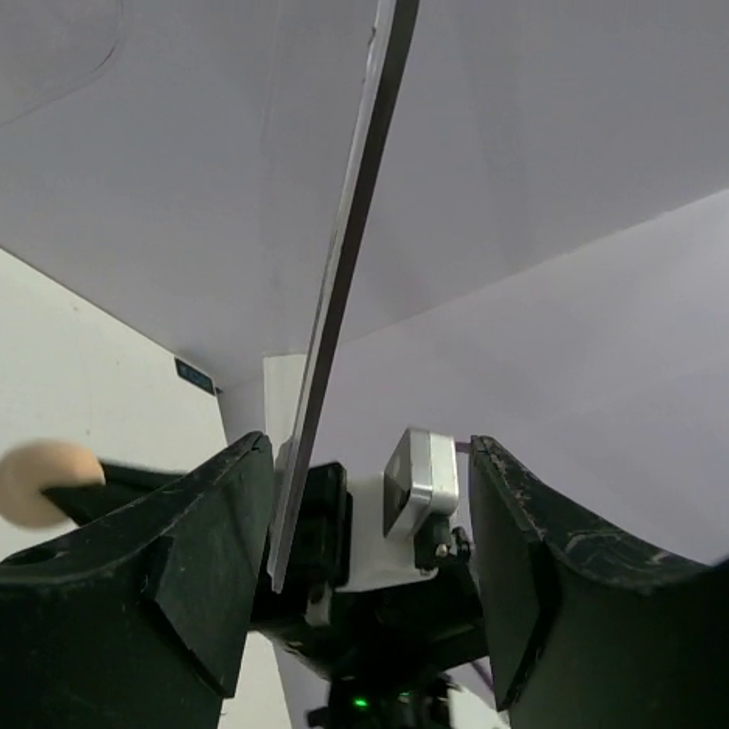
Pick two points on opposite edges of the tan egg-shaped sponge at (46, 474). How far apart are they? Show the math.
Real span ≈ 4.2 cm
Opposite edges: (3, 518), (77, 444)
Span in pixels = sqrt((77 - 3)^2 + (518 - 444)^2) = 105 px
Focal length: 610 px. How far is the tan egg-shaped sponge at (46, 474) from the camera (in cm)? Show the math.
Depth = focal length * real span / span in pixels = 610 * 4.2 / 105 = 24.4 cm
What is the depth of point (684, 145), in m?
0.815
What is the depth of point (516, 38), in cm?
59.1
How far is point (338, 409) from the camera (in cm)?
99.5
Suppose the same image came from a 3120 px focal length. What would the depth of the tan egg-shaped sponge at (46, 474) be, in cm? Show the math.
Depth = focal length * real span / span in pixels = 3120 * 4.2 / 105 = 124.8 cm
